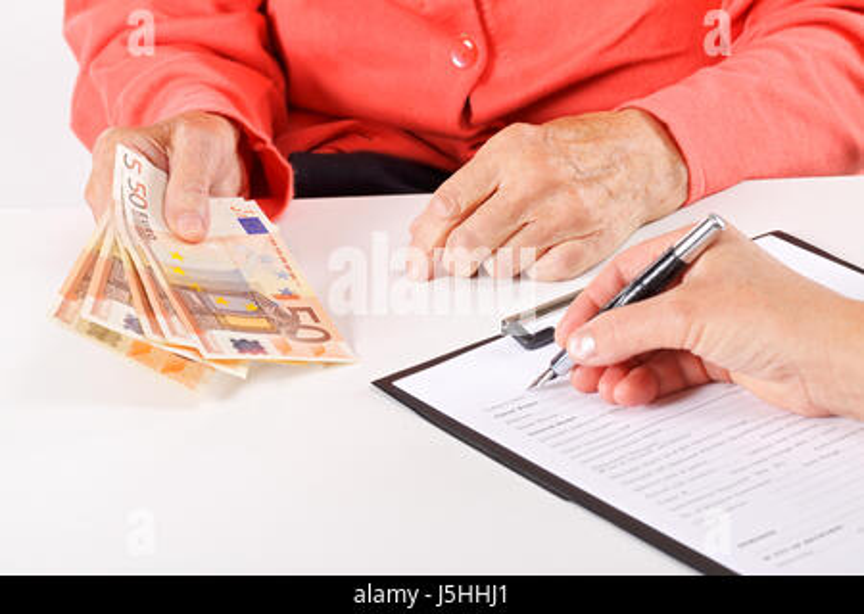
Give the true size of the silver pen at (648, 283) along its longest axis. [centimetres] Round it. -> 13
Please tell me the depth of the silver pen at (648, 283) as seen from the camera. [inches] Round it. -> 32
